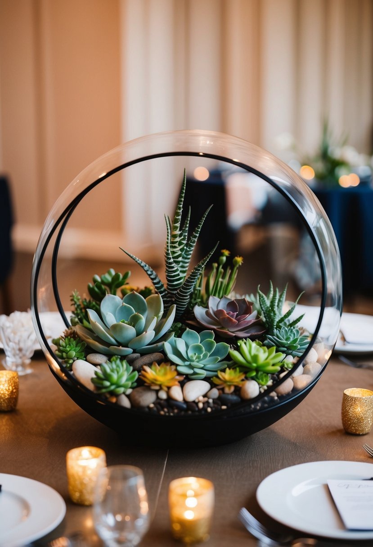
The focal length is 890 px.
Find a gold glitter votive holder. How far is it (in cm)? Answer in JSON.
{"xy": [83, 473], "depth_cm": 103.1}
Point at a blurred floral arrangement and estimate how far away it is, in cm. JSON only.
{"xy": [329, 160], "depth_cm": 360.9}
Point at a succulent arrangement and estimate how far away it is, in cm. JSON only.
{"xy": [182, 333], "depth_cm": 123.5}
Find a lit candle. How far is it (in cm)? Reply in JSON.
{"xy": [190, 508], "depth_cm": 95.7}
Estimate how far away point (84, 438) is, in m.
1.19
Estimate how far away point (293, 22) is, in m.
5.20
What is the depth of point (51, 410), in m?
1.29
